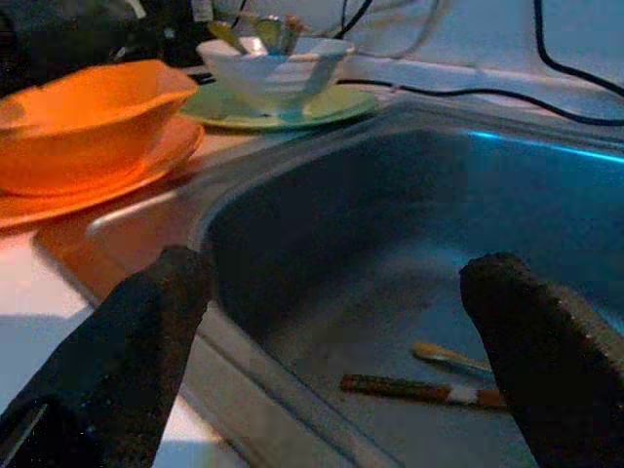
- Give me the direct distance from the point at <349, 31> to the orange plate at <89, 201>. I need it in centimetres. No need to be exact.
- 46 centimeters
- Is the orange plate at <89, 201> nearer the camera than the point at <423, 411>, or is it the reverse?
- the orange plate at <89, 201>
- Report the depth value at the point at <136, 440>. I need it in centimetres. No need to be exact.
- 6 centimeters
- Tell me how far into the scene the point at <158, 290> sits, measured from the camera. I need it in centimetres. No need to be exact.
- 8 centimeters
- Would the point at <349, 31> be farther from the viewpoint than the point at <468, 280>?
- yes
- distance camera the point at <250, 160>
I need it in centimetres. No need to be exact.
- 32 centimeters
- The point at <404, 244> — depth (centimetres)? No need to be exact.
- 46 centimeters
